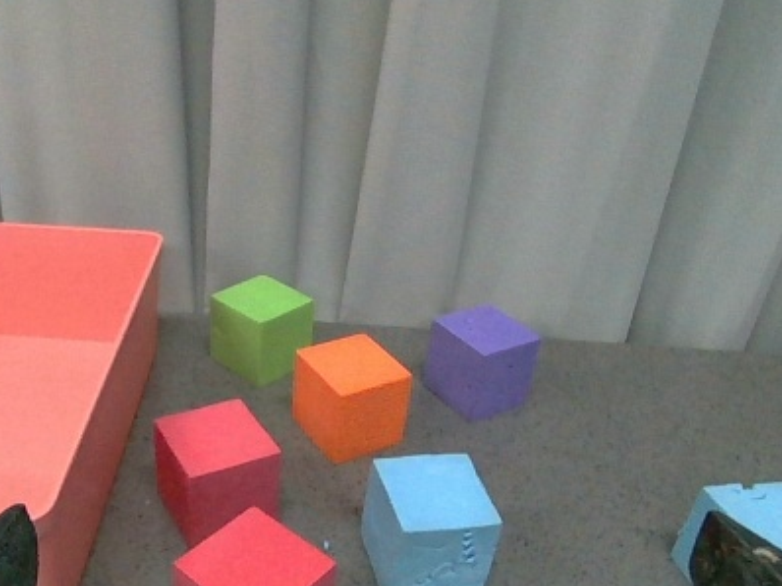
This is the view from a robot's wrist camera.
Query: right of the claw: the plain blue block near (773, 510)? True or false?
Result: True
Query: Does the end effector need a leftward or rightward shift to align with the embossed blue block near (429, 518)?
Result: For the embossed blue block near (429, 518), it's right.
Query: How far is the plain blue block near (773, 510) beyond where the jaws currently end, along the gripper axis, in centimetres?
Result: I'd say 26.6 cm.
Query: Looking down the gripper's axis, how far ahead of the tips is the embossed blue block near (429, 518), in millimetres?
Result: Approx. 256 mm.
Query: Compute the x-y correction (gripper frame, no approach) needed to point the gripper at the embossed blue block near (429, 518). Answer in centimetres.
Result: The gripper should go 6.8 cm to the right and 20.5 cm down.
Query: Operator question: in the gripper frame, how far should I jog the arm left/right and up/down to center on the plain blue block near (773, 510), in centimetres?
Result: To line the gripper up with the plain blue block near (773, 510) in its own frame, it should move 26.4 cm to the right and 20.8 cm down.
